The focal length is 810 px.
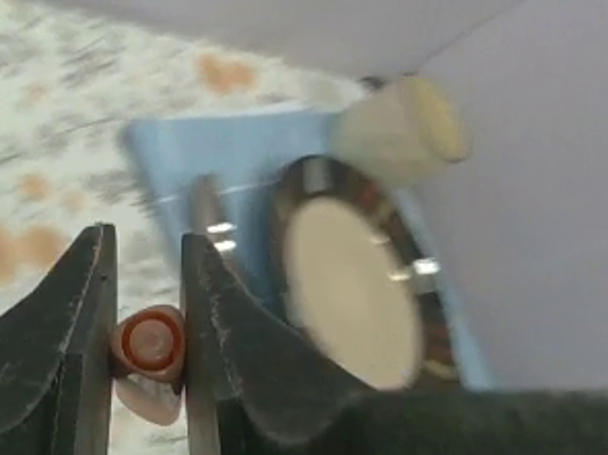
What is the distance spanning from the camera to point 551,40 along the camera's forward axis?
2.639ft

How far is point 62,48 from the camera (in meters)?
0.515

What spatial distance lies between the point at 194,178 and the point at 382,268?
0.211 m

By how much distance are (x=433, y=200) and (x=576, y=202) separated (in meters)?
0.138

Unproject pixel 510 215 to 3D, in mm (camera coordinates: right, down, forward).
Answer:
(194, -14, 827)

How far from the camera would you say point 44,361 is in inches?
3.30

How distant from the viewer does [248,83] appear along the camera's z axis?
0.679 m

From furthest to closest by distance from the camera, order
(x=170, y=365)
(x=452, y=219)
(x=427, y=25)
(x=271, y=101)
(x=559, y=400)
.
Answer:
(x=452, y=219) → (x=427, y=25) → (x=271, y=101) → (x=170, y=365) → (x=559, y=400)

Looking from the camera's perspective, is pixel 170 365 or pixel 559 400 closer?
pixel 559 400

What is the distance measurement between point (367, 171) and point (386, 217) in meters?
0.042

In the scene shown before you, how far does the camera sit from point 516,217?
82.3cm

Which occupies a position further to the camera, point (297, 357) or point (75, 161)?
point (75, 161)

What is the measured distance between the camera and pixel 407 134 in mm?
692

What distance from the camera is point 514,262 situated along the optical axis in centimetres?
82.4

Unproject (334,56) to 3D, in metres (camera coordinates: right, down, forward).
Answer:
(0.030, -0.168, 0.800)

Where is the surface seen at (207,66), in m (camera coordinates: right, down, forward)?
(-0.077, -0.129, 0.641)

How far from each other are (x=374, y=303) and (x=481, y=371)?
175mm

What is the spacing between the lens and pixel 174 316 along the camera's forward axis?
12.1 cm

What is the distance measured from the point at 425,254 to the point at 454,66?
0.234 m

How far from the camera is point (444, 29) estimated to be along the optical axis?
2.700 feet

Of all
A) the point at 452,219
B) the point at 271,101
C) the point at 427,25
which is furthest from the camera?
the point at 452,219

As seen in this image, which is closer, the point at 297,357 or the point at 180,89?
the point at 297,357
